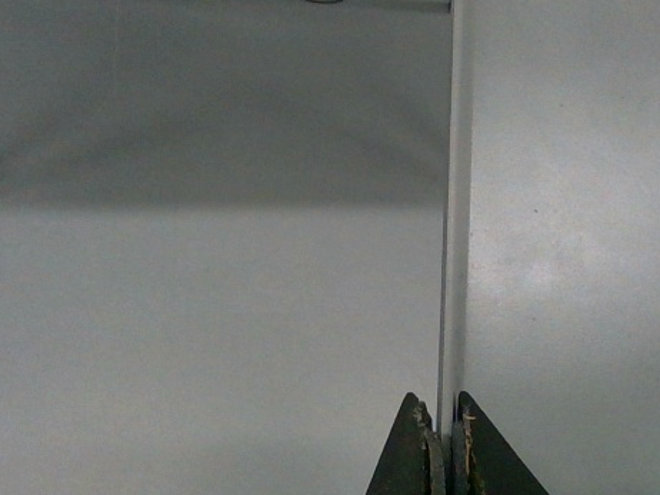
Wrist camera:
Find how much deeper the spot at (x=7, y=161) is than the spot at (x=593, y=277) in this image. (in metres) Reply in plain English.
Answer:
The gap is 0.998 meters.
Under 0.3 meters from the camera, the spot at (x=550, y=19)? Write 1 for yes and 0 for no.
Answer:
1
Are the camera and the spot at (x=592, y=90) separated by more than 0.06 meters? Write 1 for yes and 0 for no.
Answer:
1
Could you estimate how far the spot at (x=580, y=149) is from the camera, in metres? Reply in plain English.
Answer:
It's 0.122 meters away.
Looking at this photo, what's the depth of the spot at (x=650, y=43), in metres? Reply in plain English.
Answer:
Maybe 0.129 meters.
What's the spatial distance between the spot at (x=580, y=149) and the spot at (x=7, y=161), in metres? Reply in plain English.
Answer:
My estimate is 1.184 meters.
